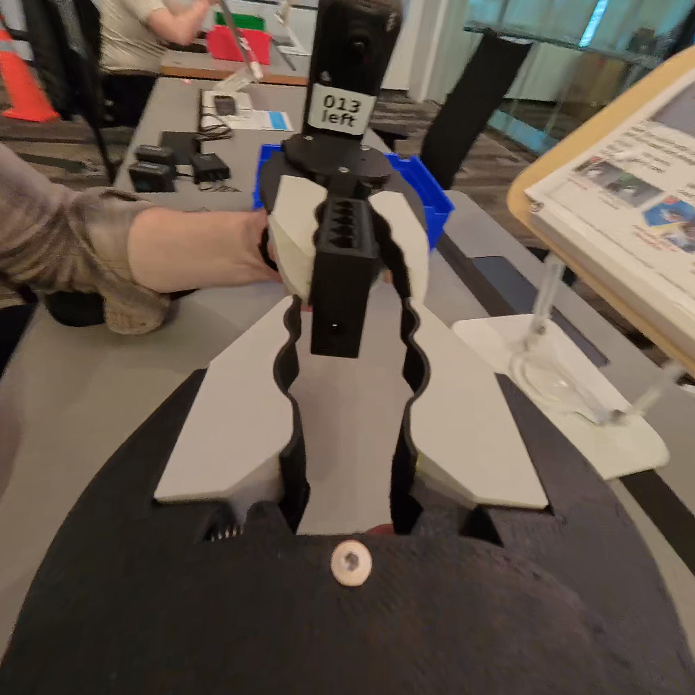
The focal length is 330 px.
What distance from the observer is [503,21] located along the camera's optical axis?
13.984ft

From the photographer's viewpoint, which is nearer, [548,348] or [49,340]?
[49,340]

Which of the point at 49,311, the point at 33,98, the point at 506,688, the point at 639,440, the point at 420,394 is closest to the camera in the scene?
the point at 506,688

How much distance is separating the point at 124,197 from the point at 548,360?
1.709 feet

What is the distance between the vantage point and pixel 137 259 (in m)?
0.333

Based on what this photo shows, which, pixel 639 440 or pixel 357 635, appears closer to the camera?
pixel 357 635

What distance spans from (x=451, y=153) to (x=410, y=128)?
3.118m

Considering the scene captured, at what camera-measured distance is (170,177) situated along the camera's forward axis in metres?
0.700

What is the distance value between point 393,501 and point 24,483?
30.4cm

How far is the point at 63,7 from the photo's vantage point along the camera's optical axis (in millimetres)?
1190

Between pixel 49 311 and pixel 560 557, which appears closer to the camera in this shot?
pixel 560 557

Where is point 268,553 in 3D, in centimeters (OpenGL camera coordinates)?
(-1.2, -3.1, -5.2)

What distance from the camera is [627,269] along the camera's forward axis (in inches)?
9.90

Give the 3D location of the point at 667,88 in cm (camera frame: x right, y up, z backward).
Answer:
(30.2, 24.5, -30.1)

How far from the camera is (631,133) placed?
0.308 m

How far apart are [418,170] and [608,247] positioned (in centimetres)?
39.9

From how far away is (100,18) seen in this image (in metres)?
1.766

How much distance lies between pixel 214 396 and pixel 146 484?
2.4 cm

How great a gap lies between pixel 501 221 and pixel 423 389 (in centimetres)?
260.7

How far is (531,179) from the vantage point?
1.182 feet

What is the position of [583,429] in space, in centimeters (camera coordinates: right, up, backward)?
(25.7, -8.8, -36.4)

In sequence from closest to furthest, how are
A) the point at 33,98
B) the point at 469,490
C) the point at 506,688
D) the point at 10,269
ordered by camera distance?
the point at 506,688, the point at 469,490, the point at 10,269, the point at 33,98

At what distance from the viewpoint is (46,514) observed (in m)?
0.266
